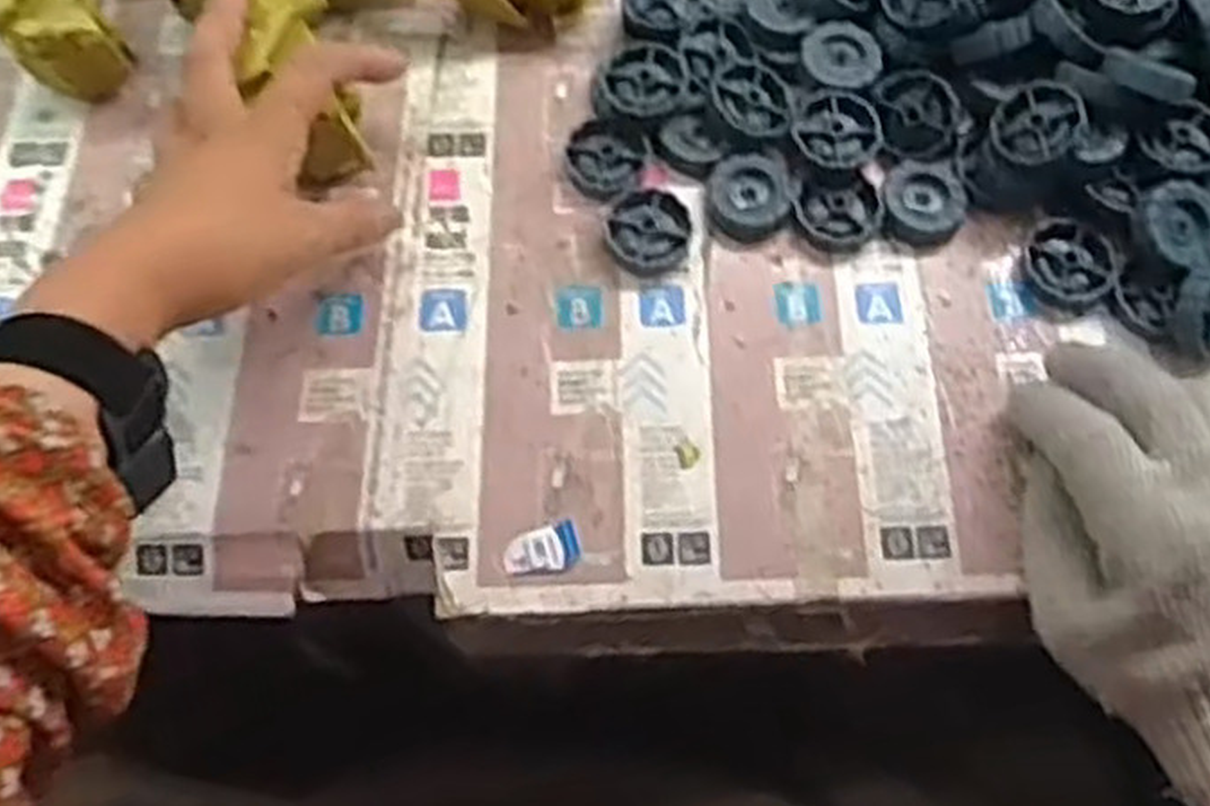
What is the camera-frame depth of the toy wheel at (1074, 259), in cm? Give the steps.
Opposite edges: (1018, 264), (1118, 264)
True size parallel to the image plane ≈ 4.4 cm
Apparent size = 1118 − 1018 = 100 px
Focal length ≈ 1230 px
Distance from the camera = focal length × true size / apparent size = 1230 × 4.4 / 100 = 54.1 cm
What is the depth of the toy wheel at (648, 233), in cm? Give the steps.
Opposite edges: (602, 233), (693, 233)
True size parallel to the image plane ≈ 4.1 cm
Apparent size = 693 − 602 = 91 px
Distance from the camera = focal length × true size / apparent size = 1230 × 4.1 / 91 = 55.4 cm
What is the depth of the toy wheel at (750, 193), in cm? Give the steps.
Opposite edges: (750, 153), (750, 244)
True size parallel to the image plane ≈ 4.1 cm
Apparent size = 244 − 153 = 91 px
Distance from the camera = focal length × true size / apparent size = 1230 × 4.1 / 91 = 55.4 cm
